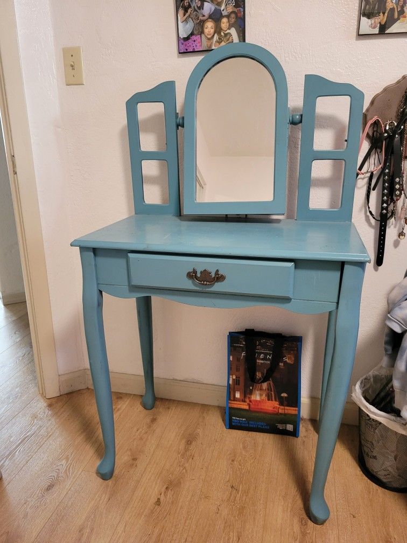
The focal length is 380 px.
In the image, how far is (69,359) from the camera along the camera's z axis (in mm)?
1637

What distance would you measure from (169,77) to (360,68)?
59 centimetres

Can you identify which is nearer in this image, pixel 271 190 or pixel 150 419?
pixel 271 190

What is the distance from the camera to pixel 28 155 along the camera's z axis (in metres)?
1.37

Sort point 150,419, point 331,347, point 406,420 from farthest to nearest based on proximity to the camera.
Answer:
point 150,419 → point 331,347 → point 406,420

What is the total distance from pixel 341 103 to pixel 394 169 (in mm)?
256

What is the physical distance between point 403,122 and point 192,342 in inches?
40.7

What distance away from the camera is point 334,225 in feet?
3.68

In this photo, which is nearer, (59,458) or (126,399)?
(59,458)

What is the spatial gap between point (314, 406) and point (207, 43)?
132 centimetres

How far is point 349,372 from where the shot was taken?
0.93 meters

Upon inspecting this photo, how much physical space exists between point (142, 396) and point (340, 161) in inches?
47.0

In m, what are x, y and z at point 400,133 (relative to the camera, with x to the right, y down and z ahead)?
(0.58, -0.40, 1.11)

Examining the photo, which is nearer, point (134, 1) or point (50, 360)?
point (134, 1)

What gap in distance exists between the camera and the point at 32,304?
1.54m

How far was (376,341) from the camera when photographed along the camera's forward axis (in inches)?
52.5

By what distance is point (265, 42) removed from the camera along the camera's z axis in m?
1.16

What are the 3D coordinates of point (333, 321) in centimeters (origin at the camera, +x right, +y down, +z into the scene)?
(41, 16, 118)

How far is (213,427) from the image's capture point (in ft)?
4.70

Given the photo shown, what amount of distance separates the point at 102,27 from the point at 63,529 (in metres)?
1.54

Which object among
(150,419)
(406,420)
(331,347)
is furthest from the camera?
(150,419)

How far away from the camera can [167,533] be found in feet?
3.41

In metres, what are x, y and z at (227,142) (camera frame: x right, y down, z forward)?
(0.08, -0.40, 1.19)
